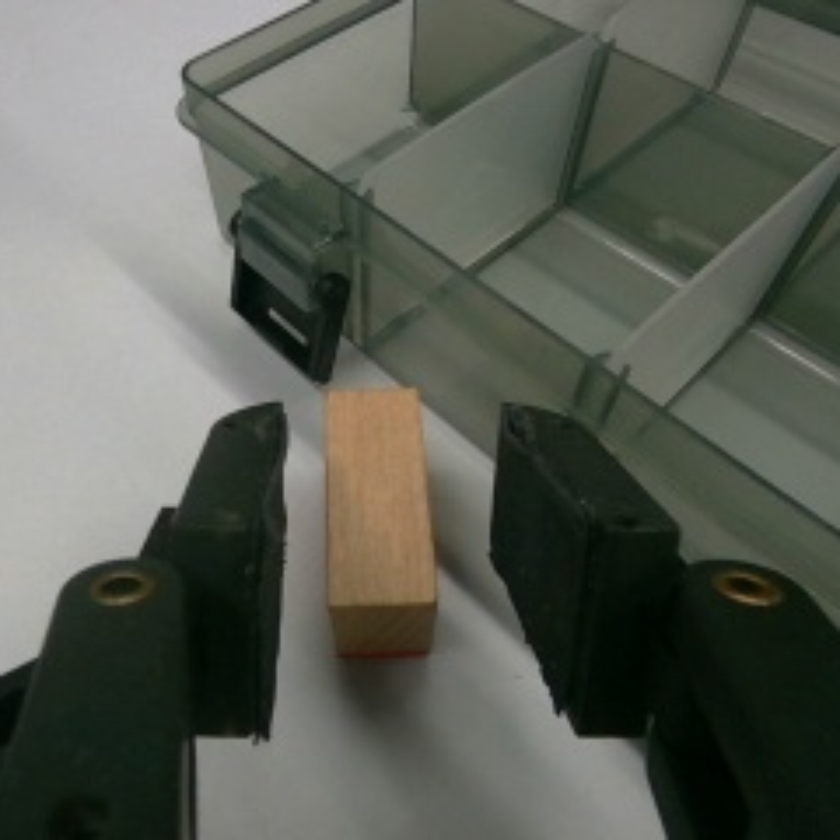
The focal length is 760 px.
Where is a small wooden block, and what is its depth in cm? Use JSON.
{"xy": [383, 565], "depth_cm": 9.5}
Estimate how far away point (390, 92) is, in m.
0.183
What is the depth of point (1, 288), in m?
0.169
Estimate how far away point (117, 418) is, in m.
0.148
